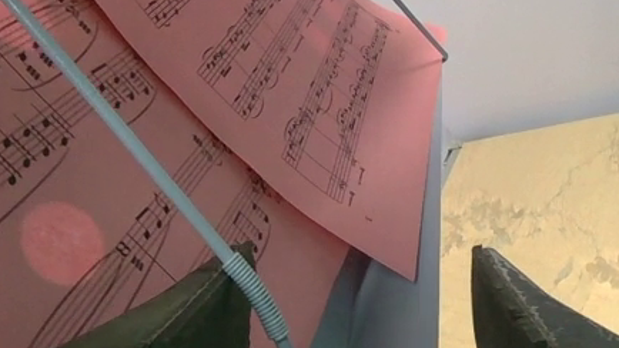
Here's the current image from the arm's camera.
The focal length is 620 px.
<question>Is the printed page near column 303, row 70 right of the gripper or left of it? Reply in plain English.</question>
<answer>With respect to the fingers, the printed page near column 303, row 70 is located on the left.</answer>
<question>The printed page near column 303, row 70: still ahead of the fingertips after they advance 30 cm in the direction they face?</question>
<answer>nope</answer>
